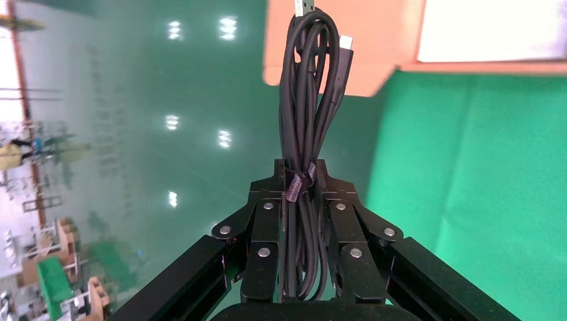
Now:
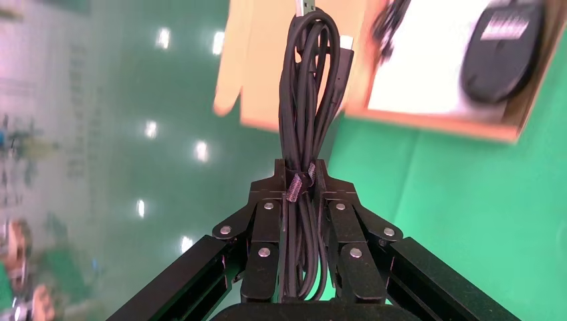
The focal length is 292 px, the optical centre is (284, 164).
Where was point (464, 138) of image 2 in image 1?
[525, 78]
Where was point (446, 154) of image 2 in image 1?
[507, 97]
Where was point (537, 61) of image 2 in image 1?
out of view
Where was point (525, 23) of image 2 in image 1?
out of view
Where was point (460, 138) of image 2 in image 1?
[521, 79]
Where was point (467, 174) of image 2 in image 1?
[530, 114]
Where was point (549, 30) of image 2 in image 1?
out of view
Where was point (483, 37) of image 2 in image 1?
out of view
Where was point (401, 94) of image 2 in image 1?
[455, 44]
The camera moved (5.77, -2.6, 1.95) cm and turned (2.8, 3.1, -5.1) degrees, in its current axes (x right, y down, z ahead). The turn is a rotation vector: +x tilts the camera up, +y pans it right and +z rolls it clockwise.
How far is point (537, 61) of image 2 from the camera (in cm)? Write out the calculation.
In image 1: out of view, so can't triangulate
Depth ~ 26.2 cm
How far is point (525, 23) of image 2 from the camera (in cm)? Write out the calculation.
In image 1: out of view, so can't triangulate
Depth ~ 26.0 cm
